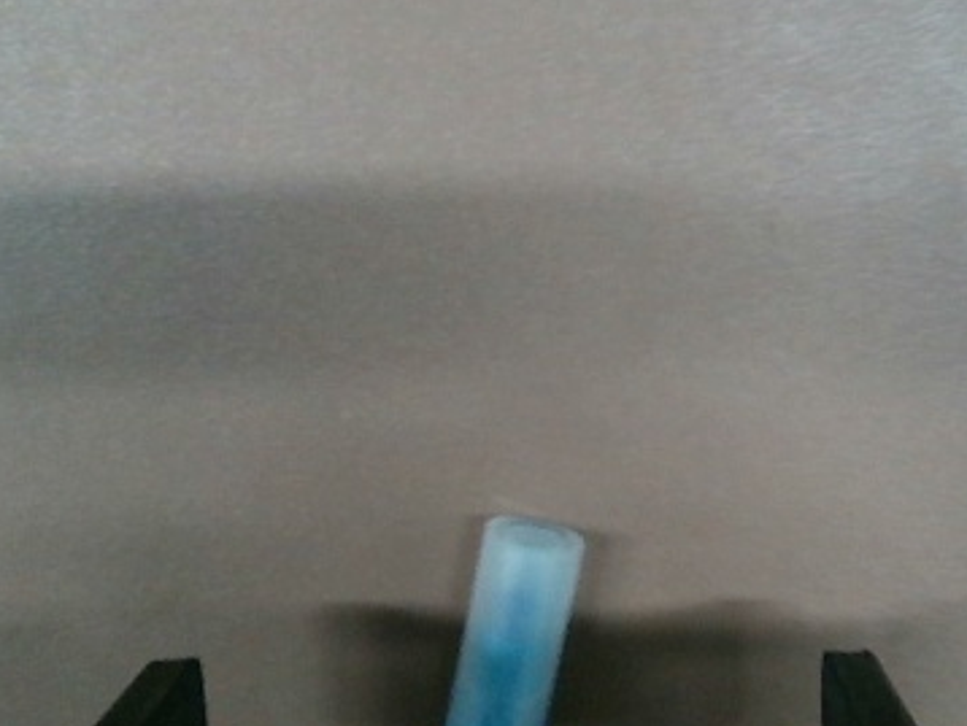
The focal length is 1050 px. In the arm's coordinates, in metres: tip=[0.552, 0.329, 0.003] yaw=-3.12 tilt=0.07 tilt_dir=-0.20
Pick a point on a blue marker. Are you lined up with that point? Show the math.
Blue marker: at (528, 570)
Going straight down, the gripper lands at: (515, 673)
Error right in the image ≈ 0.002 m
Error up in the image ≈ 0.018 m
Image right, in the arm's axes = (cos(yaw), sin(yaw)) = (cos(-3.12), sin(-3.12)) = (-1.000, -0.022)
Image up, in the arm's axes = (-sin(yaw), cos(yaw)) = (0.022, -1.000)
Move = error right * image right + error up * image up = 0.002 * (-1.000, -0.022) + 0.018 * (0.022, -1.000) = (-0.002, -0.018) m
Target = tip + move = (0.552, 0.329) + (-0.002, -0.018) = (0.550, 0.311) m
Length of the move = sqrt((-0.002)^2 + (-0.018)^2) = 0.018 m
Lined up (within 0.02 m)? 0.018 < 0.02, so yes
